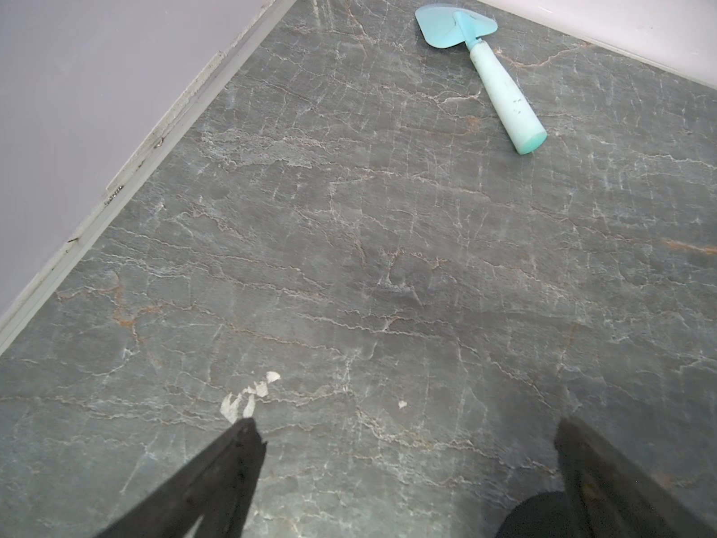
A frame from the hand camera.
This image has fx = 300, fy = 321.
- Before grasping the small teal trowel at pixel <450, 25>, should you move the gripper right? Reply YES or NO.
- YES
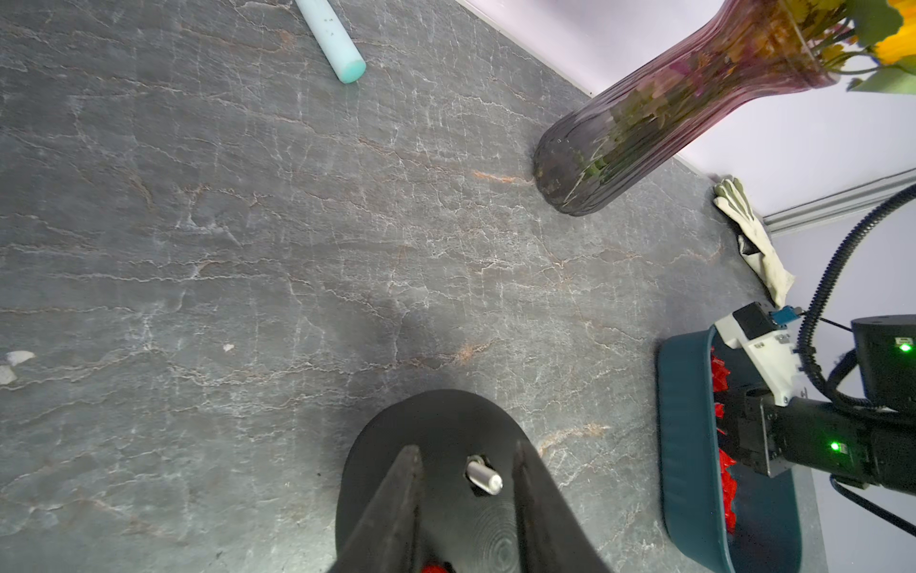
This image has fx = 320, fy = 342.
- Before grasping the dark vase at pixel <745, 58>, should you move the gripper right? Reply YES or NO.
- YES
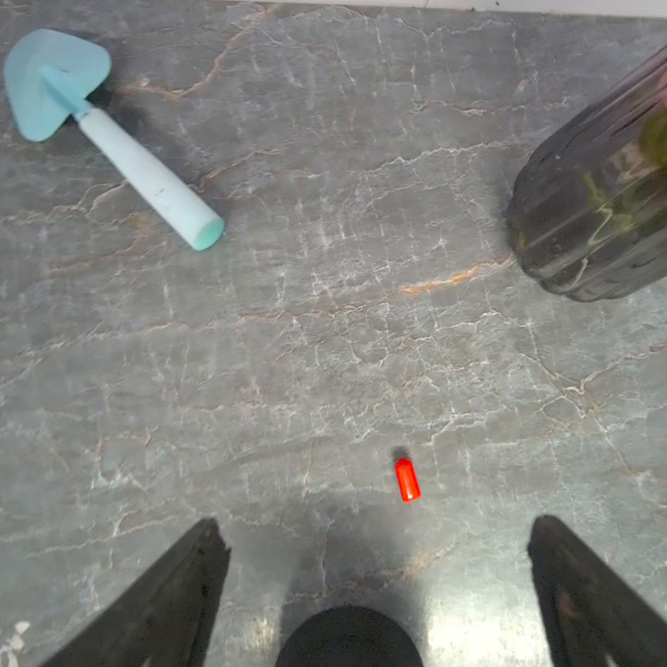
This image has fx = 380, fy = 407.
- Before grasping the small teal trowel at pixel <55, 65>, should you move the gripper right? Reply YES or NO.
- NO
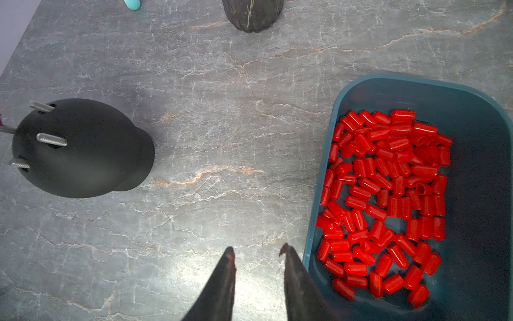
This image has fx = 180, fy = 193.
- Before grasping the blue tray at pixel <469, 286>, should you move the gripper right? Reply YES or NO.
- YES
